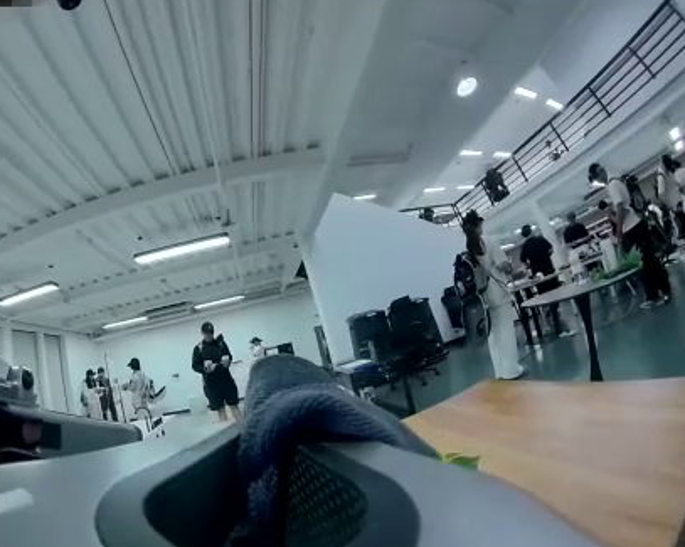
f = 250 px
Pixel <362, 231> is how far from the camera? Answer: Roughly 4.81 m.
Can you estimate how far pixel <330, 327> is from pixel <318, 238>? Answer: Around 1.50 m, point to point.
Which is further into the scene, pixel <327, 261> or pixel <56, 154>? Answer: Pixel <327, 261> is further.
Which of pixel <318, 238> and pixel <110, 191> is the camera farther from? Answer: Pixel <318, 238>.
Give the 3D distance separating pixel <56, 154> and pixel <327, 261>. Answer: Best guess: 3.73 m.
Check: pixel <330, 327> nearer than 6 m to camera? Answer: yep
